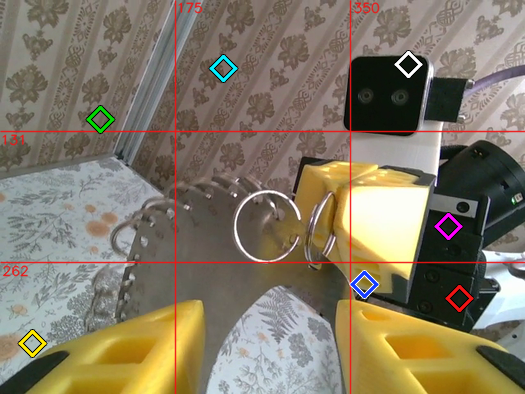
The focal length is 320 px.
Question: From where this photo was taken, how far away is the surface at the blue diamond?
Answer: It's 128 mm away.

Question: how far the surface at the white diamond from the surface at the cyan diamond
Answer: Around 625 mm.

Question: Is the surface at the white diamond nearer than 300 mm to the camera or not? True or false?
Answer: True

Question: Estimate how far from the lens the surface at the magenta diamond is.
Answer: Maybe 164 mm.

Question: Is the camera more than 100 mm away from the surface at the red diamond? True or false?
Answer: True

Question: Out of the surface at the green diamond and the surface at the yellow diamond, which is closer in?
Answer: The surface at the yellow diamond is closest.

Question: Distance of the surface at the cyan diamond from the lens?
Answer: Close to 722 mm.

